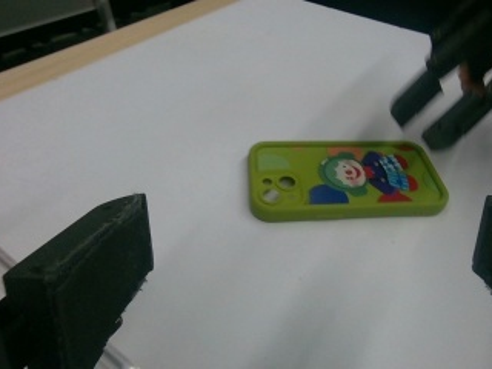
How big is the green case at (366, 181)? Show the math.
True size ≈ 15.2 cm
Endpoints: (249, 181), (442, 181)
Size in pixels = 442 - 249 = 193 px
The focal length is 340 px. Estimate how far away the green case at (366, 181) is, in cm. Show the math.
Depth = focal length · true size / size in pixels = 340 · 15.2 / 193 = 26.8 cm
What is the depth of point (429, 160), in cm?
28.0
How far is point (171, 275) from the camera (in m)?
0.205
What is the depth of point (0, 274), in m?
0.197
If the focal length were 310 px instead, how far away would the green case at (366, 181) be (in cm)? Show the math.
Depth = focal length · true size / size in pixels = 310 · 15.2 / 193 = 24.4 cm
